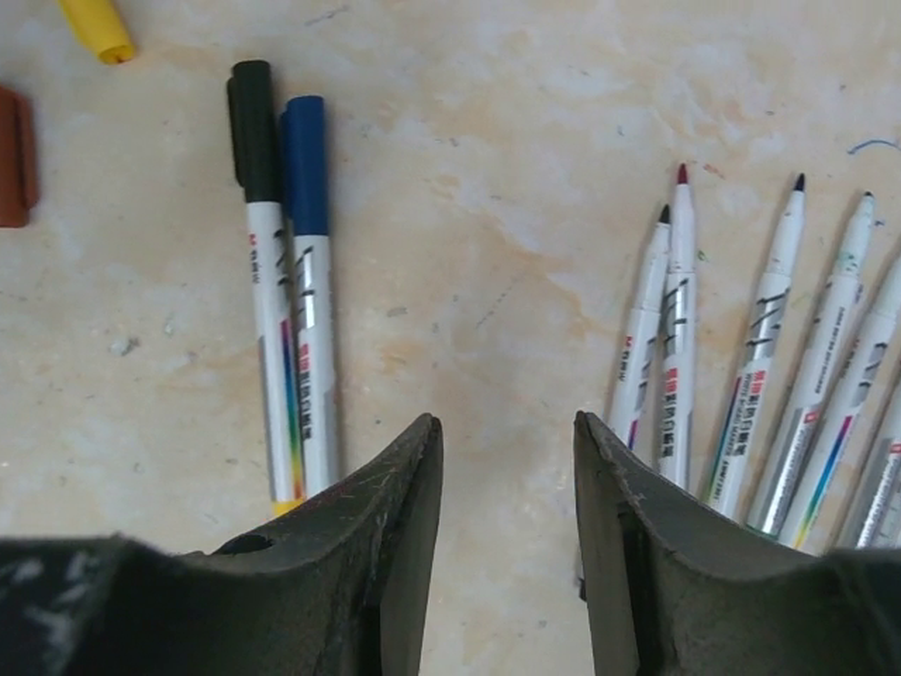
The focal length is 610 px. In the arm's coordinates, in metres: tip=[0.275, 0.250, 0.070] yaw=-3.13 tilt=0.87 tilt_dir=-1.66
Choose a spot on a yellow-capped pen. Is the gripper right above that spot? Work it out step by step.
Yellow-capped pen: at (109, 31)
Going straight down, the gripper lands at: (492, 402)
Offset right in the picture ≈ -0.114 m
Offset up in the picture ≈ 0.109 m
Picture right, in the arm's axes = (cos(yaw), sin(yaw)) = (cos(-3.13), sin(-3.13)) = (-1.000, -0.012)
Picture up, in the arm's axes = (-sin(yaw), cos(yaw)) = (0.012, -1.000)
Move = offset right × picture right + offset up × picture up = -0.114 × (-1.000, -0.012) + 0.109 × (0.012, -1.000) = (0.115, -0.108) m
New position = tip + move = (0.275, 0.250) + (0.115, -0.108) = (0.390, 0.142) m
Length of the move = √(0.115² + (-0.108)²) = 0.158 m
Lined up (within 0.02 m)? 0.158 ≥ 0.02, so no
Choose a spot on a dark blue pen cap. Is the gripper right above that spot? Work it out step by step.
Dark blue pen cap: at (303, 119)
Going straight down, the gripper lands at: (492, 402)
Offset right in the picture ≈ -0.059 m
Offset up in the picture ≈ 0.087 m
Picture right, in the arm's axes = (cos(yaw), sin(yaw)) = (cos(-3.13), sin(-3.13)) = (-1.000, -0.012)
Picture up, in the arm's axes = (-sin(yaw), cos(yaw)) = (0.012, -1.000)
Move = offset right × picture right + offset up × picture up = -0.059 × (-1.000, -0.012) + 0.087 × (0.012, -1.000) = (0.060, -0.086) m
New position = tip + move = (0.275, 0.250) + (0.060, -0.086) = (0.335, 0.164) m
Length of the move = √(0.060² + (-0.086)²) = 0.105 m
Lined up (within 0.02 m)? 0.105 ≥ 0.02, so no
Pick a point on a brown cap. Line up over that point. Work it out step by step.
Brown cap: at (0, 137)
Going straight down, the gripper lands at: (492, 402)
Offset right in the picture ≈ -0.143 m
Offset up in the picture ≈ 0.078 m
Picture right, in the arm's axes = (cos(yaw), sin(yaw)) = (cos(-3.13), sin(-3.13)) = (-1.000, -0.012)
Picture up, in the arm's axes = (-sin(yaw), cos(yaw)) = (0.012, -1.000)
Move = offset right × picture right + offset up × picture up = -0.143 × (-1.000, -0.012) + 0.078 × (0.012, -1.000) = (0.144, -0.076) m
New position = tip + move = (0.275, 0.250) + (0.144, -0.076) = (0.419, 0.174) m
Length of the move = √(0.144² + (-0.076)²) = 0.163 m
Lined up to begin with (within 0.02 m)? 0.163 ≥ 0.02, so no
